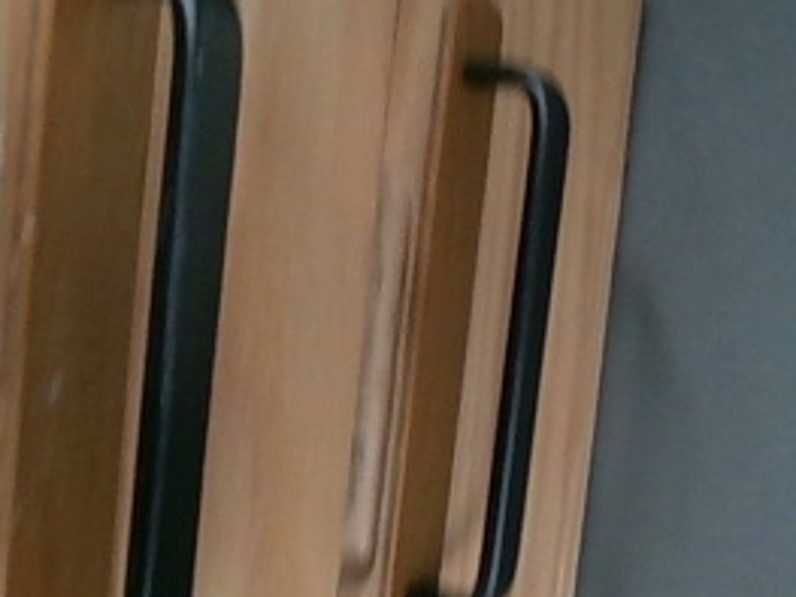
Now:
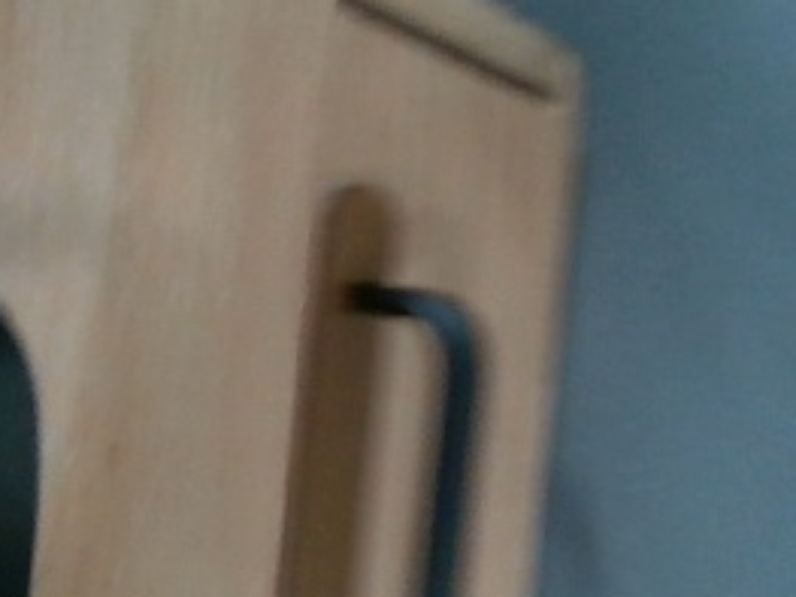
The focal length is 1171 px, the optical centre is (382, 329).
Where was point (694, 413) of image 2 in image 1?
[739, 202]
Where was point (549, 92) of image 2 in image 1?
out of view
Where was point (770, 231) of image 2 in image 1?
out of view
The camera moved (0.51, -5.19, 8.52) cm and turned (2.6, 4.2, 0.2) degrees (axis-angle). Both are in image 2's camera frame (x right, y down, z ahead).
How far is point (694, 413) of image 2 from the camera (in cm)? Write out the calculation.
Same point in image 1: (739, 202)
Lens distortion: small
With the camera's turn undone = (739, 202) rotated by (-2.6, -4.2, -0.2) degrees = (646, 256)
Parallax in y = 256 - 413 = -157 px
Pixels from centre = 256 - 329 = -73 px
Depth = (focal length × move down - pixels from centre × move ahead) / parallax = (1171 × (-5.19) - (-73) × 8.52) / (-157) = (-6077.49 - (-621.96)) / (-157) = -5455.53 / (-157) = 34.7 cm
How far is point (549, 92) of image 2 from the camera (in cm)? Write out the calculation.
Same point in image 1: out of view, so can't triangulate
Estimated depth ≈ 33.9 cm
